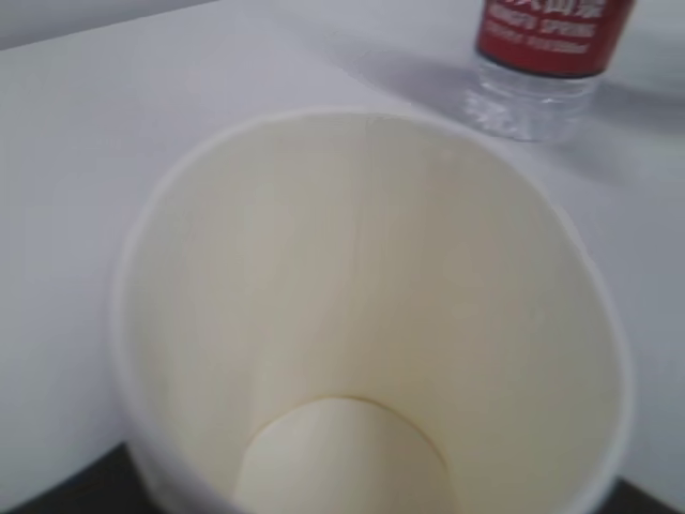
From where the picture was taken, pixel (67, 454) is about 151 mm away.
The depth of pixel (19, 414) is 158 mm.
The camera is separated from pixel (653, 421) by 188 mm.
Between pixel (86, 272) and pixel (92, 395), the one lying at greater depth is pixel (86, 272).
The distance of pixel (75, 369) from pixel (92, 395) is about 12 mm.
